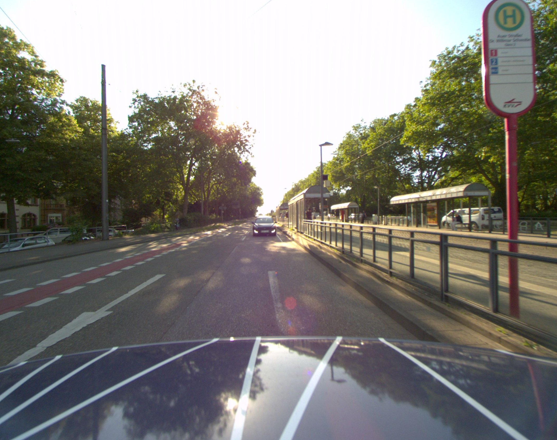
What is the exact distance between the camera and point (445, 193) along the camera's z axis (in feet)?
56.9

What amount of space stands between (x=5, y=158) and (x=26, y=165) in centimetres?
119

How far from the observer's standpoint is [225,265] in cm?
804

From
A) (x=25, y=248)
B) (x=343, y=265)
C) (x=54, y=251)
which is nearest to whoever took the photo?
(x=343, y=265)

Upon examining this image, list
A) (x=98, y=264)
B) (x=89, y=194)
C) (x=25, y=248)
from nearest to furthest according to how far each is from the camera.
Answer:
(x=98, y=264) → (x=25, y=248) → (x=89, y=194)

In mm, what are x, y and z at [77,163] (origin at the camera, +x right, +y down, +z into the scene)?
(-17797, -4927, 19508)

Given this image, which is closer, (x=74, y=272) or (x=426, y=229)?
(x=74, y=272)

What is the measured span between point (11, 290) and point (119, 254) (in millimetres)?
5576

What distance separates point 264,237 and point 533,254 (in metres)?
13.1

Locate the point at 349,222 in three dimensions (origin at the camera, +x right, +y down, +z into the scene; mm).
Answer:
(10838, 388, 38379)

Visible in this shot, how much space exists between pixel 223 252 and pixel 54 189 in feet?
71.5

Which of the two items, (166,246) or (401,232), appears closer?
(166,246)

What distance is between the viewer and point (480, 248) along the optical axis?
12037 mm

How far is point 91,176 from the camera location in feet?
71.8

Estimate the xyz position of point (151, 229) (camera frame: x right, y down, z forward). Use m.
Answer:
(-12.20, 0.90, 21.86)

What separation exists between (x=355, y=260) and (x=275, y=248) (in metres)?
5.49

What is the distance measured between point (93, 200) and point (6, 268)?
21200 millimetres

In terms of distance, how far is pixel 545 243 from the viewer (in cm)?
1126

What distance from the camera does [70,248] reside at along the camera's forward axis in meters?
12.4

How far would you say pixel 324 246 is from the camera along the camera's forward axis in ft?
35.1

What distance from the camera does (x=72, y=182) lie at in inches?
941

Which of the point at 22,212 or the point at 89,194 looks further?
the point at 22,212

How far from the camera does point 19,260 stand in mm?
8771
